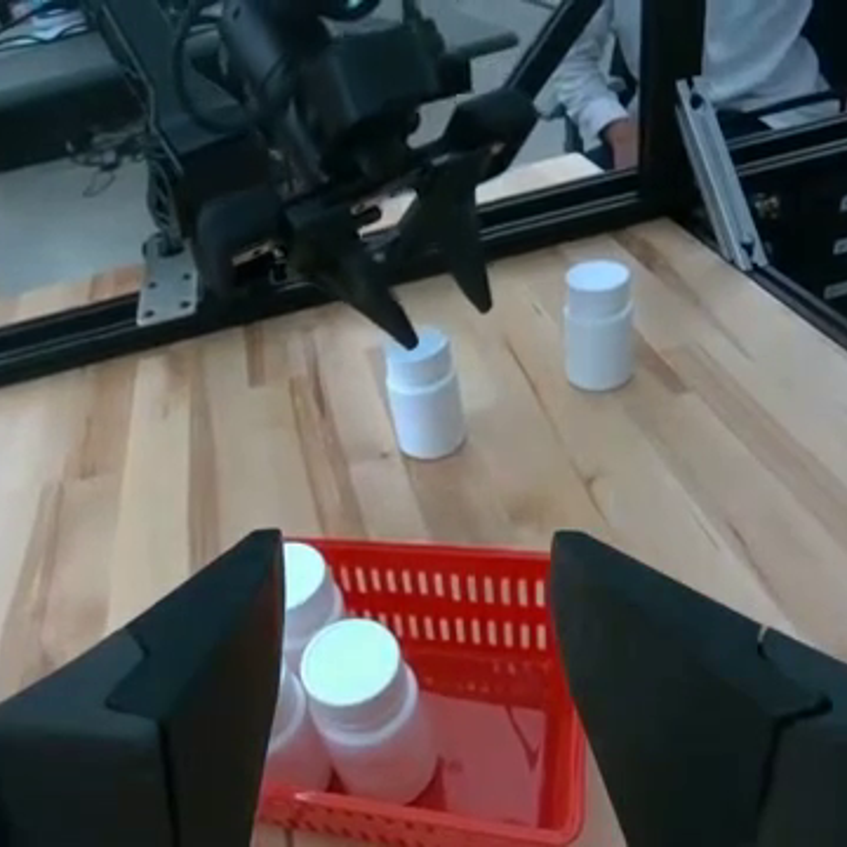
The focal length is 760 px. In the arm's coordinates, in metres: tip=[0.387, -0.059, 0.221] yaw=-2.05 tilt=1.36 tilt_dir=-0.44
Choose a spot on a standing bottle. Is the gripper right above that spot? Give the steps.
Standing bottle: pixel (424, 394)
Where the gripper would land: below the image
Offset right in the image ≈ 0.006 m
Offset up in the image ≈ 0.336 m
Image right, in the arm's axes = (cos(yaw), sin(yaw)) = (cos(-2.05), sin(-2.05)) = (-0.461, -0.887)
Image up, in the arm's axes = (-sin(yaw), cos(yaw)) = (0.887, -0.461)
Move = offset right × image right + offset up × image up = 0.006 × (-0.461, -0.887) + 0.336 × (0.887, -0.461) = (0.295, -0.160) m
New position = tip + move = (0.387, -0.059) + (0.295, -0.160) = (0.682, -0.219) m
Distance to move = √(0.295² + (-0.160)²) = 0.336 m
Lined up (within 0.02 m)? 0.336 ≥ 0.02, so no
